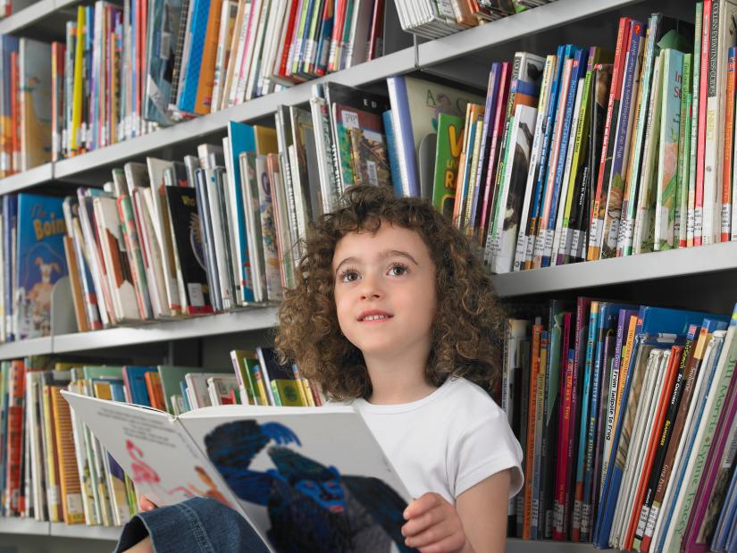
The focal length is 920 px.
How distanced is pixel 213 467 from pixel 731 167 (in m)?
0.65

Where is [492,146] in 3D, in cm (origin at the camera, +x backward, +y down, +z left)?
(-124, -18, -17)

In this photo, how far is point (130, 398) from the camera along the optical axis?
5.68 ft

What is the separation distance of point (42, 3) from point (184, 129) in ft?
2.11

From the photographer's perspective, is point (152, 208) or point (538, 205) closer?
point (538, 205)

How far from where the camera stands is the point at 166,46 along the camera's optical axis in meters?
1.69

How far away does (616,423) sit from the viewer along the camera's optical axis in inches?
42.6

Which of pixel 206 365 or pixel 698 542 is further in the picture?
pixel 206 365

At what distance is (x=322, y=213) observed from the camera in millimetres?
1376

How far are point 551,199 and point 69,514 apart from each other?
1.23 meters

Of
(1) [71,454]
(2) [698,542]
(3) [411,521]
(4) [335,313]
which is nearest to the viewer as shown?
(3) [411,521]

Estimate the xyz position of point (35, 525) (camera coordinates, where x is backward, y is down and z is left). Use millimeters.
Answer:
(-1945, 529, 707)

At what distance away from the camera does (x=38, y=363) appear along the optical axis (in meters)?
2.01

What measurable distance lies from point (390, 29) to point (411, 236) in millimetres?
382

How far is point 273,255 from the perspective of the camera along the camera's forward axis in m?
1.45

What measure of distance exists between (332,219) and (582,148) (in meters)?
0.36

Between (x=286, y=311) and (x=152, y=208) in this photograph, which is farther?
(x=152, y=208)

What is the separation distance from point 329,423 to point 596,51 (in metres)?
0.63

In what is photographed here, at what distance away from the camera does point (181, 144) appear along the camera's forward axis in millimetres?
1750

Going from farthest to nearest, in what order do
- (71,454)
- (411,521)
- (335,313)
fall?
1. (71,454)
2. (335,313)
3. (411,521)

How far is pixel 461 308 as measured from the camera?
46.8 inches

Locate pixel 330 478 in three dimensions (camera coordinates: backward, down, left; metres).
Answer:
(-0.86, 0.19, 0.04)

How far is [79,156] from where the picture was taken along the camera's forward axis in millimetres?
1915
